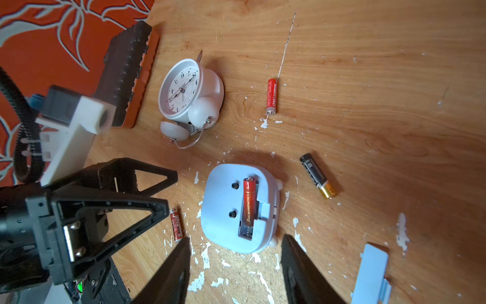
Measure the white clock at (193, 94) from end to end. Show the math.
Physical span ≈ 12.4 cm
Edge pixels: (167, 136), (209, 69)
Span in the image = √((209 - 167)² + (136 - 69)²) = 79 px
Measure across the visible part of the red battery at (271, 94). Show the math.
Physical span ≈ 4.9 cm
Edge pixels: (270, 115), (273, 79)
Span in the image = √((273 - 270)² + (115 - 79)²) = 36 px
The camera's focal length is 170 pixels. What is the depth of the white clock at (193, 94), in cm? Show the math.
Distance from the camera = focal length × physical span / span in the image = 170 × 12.4 / 79 = 26.7 cm
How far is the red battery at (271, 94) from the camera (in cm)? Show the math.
Distance from the camera = focal length × physical span / span in the image = 170 × 4.9 / 36 = 23.1 cm
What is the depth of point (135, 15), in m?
0.588
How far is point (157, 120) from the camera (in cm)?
38.8
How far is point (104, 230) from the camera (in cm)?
16.1
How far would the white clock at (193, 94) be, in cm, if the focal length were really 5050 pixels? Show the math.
Distance from the camera = focal length × physical span / span in the image = 5050 × 12.4 / 79 = 792.7 cm
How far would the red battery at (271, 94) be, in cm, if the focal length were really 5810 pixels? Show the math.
Distance from the camera = focal length × physical span / span in the image = 5810 × 4.9 / 36 = 790.8 cm
